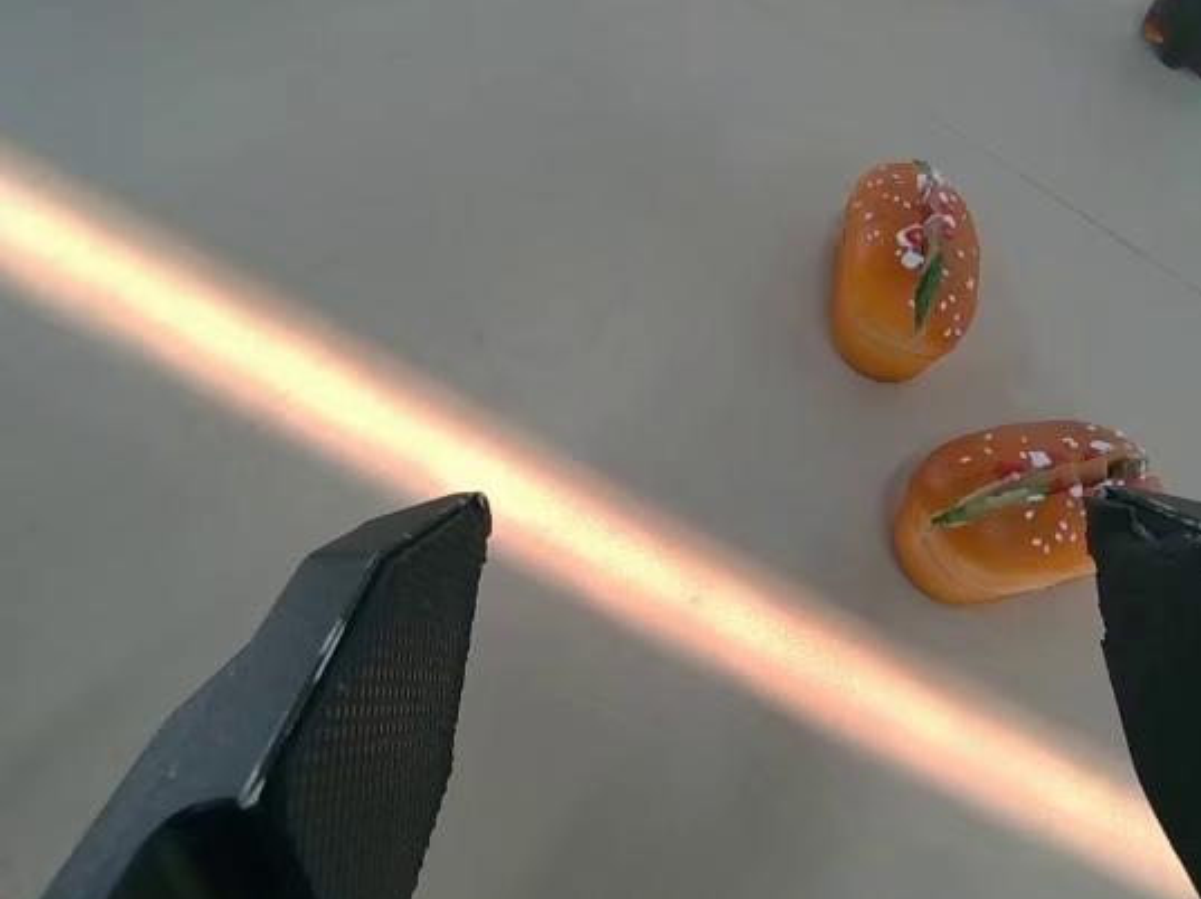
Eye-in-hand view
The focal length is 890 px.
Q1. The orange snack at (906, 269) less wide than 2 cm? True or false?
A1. False.

